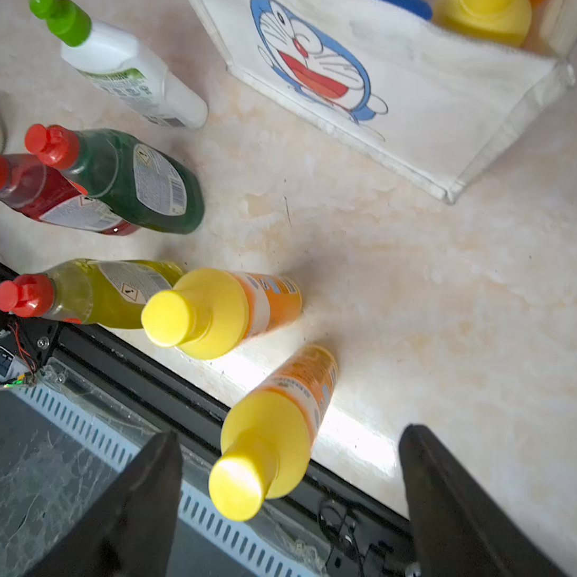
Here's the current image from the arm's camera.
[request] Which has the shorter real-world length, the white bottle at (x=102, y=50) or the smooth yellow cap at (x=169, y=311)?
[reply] The smooth yellow cap.
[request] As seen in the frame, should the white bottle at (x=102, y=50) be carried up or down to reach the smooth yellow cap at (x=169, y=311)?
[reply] Down.
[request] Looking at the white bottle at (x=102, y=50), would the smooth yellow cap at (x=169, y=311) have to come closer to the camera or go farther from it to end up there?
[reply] Farther.
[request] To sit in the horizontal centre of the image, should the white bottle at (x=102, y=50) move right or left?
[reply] Right.
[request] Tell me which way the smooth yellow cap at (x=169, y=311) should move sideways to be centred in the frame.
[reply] Right.
